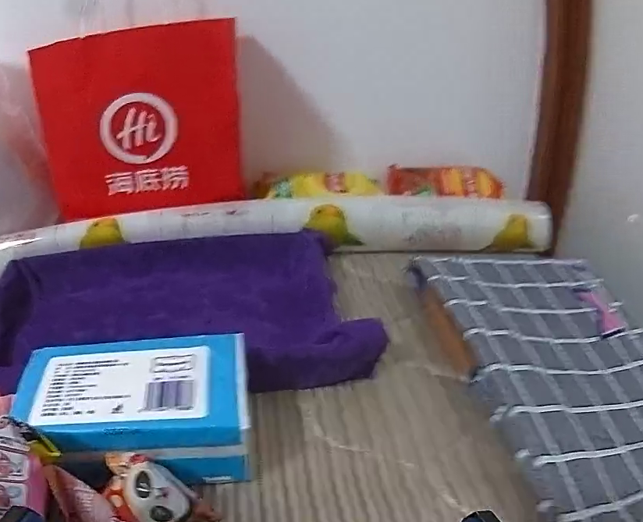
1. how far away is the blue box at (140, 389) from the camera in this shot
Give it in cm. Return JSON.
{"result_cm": 26.9}
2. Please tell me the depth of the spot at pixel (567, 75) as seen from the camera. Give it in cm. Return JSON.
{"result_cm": 62.9}
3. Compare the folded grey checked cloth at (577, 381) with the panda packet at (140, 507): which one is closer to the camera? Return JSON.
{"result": "panda packet"}
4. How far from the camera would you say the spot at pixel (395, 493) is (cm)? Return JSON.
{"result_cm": 28.0}
